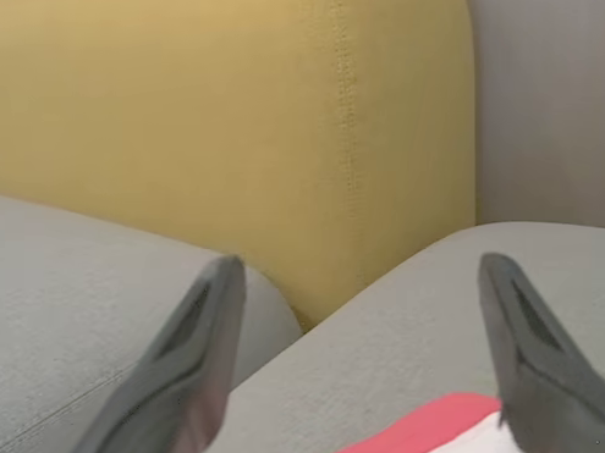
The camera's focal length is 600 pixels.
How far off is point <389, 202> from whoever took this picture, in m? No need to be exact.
0.66 m
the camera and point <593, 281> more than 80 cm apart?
no
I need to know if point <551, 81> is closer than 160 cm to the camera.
yes
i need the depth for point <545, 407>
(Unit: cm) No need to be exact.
8 cm
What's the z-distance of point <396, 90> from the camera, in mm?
632 mm
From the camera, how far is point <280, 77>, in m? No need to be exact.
0.62 m
